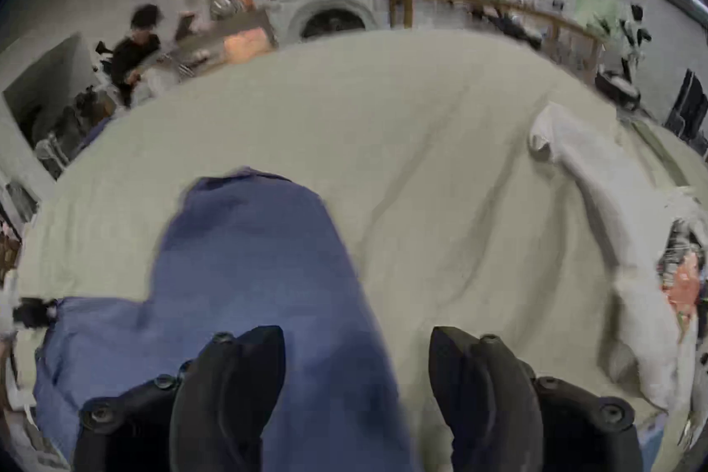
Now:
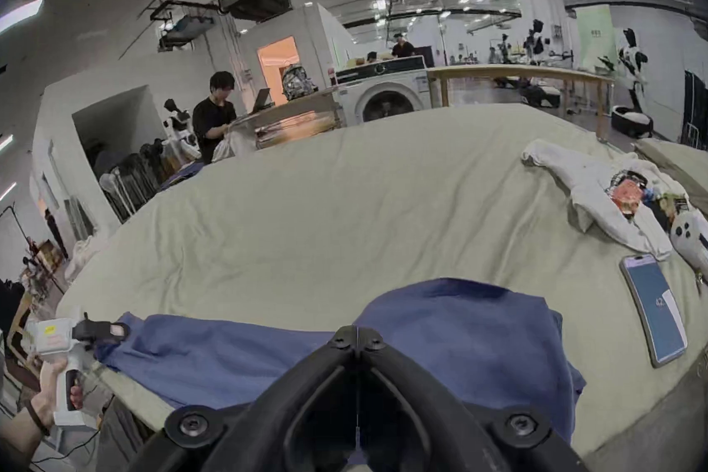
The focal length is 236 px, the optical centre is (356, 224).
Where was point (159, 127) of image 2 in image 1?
[91, 73]
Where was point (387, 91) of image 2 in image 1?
[334, 8]
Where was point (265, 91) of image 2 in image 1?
[189, 17]
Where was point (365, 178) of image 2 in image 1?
[222, 164]
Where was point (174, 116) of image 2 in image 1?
[104, 58]
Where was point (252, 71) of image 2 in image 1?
out of view
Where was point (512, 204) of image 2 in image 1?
[501, 291]
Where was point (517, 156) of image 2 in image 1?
[517, 130]
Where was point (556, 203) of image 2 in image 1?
[587, 292]
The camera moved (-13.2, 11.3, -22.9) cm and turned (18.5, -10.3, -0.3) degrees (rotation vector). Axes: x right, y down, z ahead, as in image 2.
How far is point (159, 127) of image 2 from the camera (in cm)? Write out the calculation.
In image 1: (91, 73)
Lens distortion: too large to triangulate
Estimated depth ≈ 361.4 cm
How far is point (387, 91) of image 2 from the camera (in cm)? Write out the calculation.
In image 1: (334, 8)
Lens distortion: too large to triangulate
Estimated depth ≈ 138.4 cm
